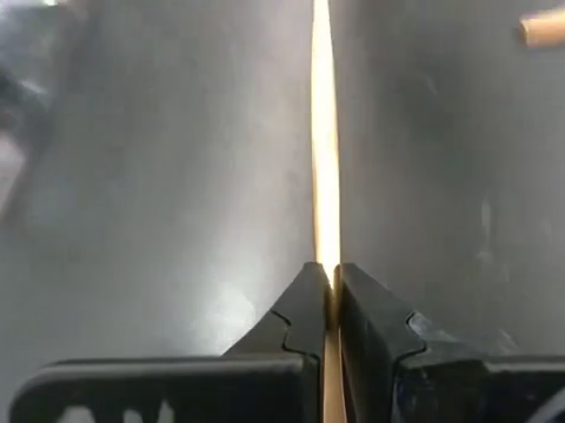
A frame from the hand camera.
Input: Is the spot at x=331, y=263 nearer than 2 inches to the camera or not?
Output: nope
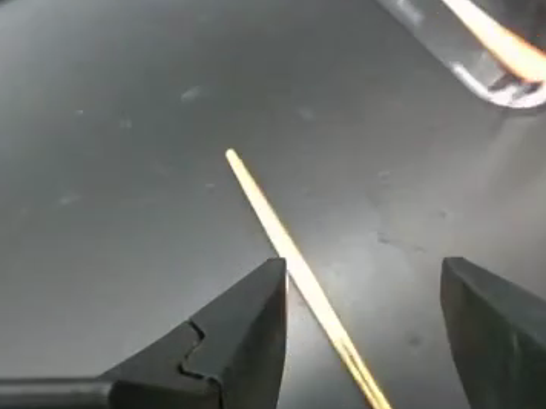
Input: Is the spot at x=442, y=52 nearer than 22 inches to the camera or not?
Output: yep
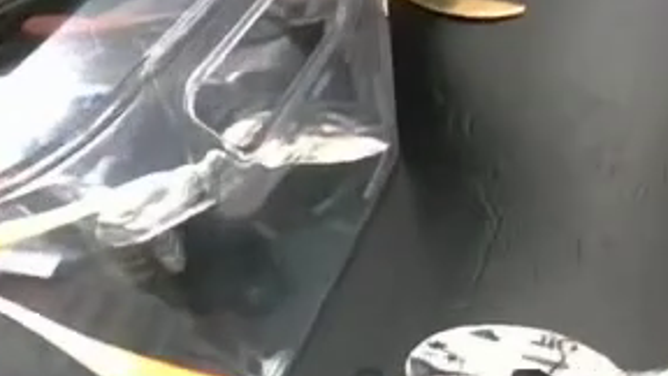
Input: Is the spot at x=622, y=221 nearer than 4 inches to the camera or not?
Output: nope
